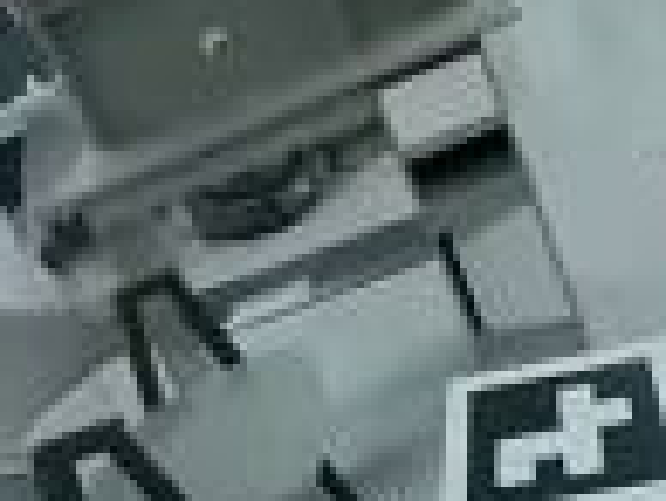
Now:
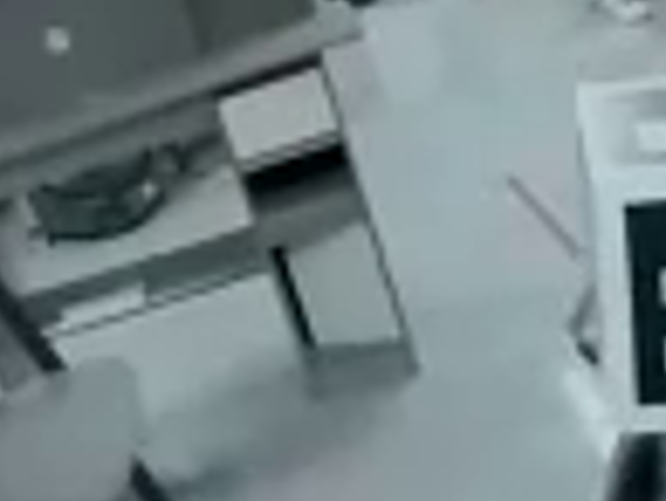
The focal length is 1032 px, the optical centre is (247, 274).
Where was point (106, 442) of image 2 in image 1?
[289, 432]
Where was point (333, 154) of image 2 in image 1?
[494, 137]
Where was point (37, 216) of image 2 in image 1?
[193, 218]
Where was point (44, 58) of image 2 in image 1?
[202, 59]
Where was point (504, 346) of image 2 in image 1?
out of view
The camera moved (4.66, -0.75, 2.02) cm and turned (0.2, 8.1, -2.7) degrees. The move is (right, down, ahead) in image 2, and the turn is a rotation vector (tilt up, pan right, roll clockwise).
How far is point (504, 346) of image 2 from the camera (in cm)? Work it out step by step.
Same point in image 1: out of view, so can't triangulate
Estimated depth: about 212.2 cm
